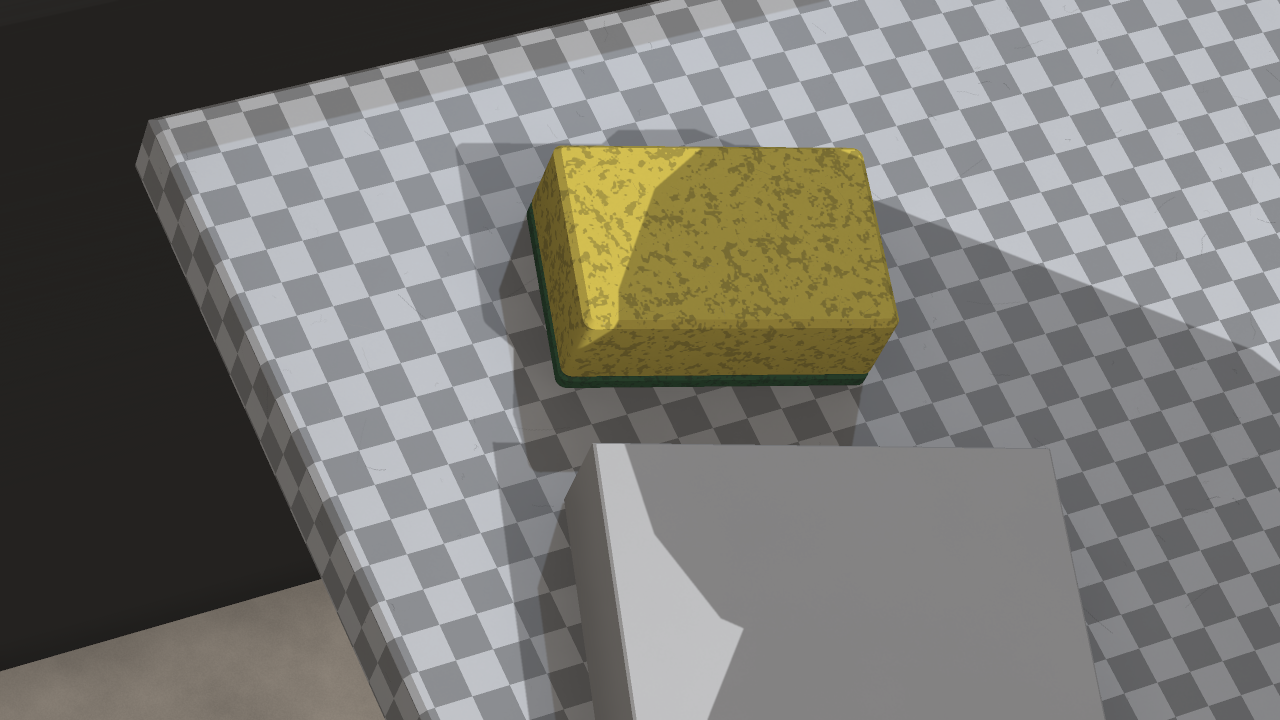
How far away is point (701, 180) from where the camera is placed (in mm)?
1311

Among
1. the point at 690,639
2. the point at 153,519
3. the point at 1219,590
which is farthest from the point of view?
the point at 153,519

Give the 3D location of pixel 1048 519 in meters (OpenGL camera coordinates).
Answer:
(0.122, -0.048, -1.282)

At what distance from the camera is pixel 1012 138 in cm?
140.0

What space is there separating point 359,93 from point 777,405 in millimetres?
164

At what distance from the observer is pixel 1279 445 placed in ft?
4.476

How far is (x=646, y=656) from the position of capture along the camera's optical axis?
4.008 ft

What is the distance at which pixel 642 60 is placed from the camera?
137.7 centimetres

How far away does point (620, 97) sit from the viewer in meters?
1.367

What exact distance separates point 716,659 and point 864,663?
45 millimetres

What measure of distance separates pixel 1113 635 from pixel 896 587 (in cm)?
9.0

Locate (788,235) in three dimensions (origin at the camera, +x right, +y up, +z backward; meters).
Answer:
(0.045, 0.038, -1.309)

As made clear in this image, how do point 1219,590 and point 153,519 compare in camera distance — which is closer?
point 1219,590

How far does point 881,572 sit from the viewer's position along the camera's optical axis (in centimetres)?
125.7

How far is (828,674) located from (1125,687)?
11.6cm

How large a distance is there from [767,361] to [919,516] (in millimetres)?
75

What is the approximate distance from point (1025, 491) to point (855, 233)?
98 mm

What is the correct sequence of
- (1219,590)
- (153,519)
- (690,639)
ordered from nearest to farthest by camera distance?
(690,639), (1219,590), (153,519)

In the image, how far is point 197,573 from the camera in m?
2.097

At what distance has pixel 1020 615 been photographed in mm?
1262

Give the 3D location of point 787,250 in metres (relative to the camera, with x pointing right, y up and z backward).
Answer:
(0.045, 0.033, -1.306)

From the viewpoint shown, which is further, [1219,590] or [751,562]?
[1219,590]
